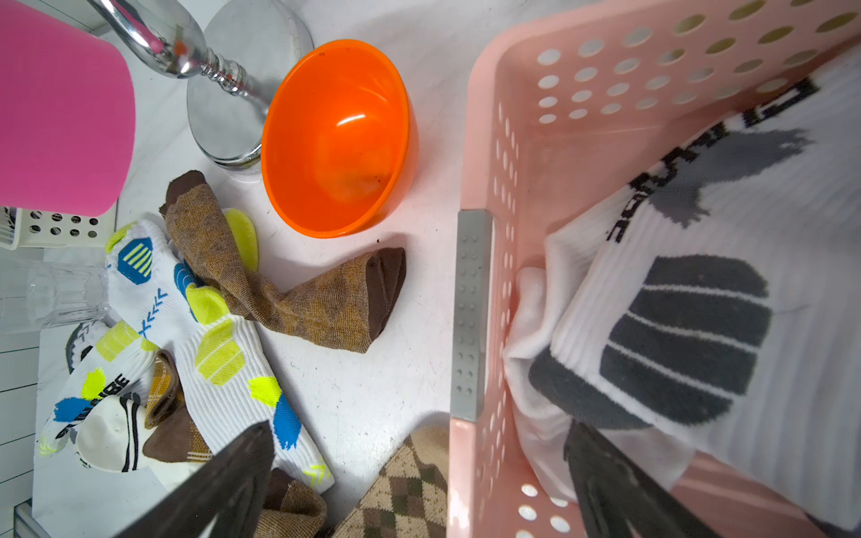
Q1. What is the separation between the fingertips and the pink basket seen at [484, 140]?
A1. About 0.106 meters.

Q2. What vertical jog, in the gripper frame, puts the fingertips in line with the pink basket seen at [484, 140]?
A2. 0.077 meters up.

